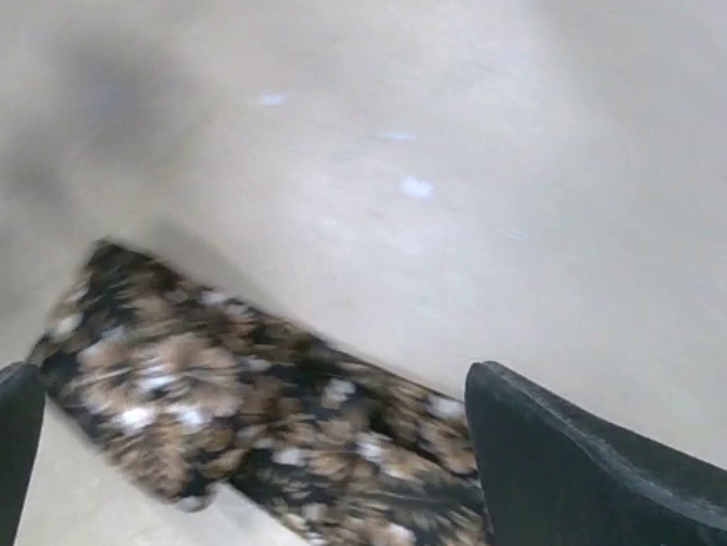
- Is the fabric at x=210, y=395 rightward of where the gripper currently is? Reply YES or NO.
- NO
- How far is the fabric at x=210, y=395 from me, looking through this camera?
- Its depth is about 222 mm.
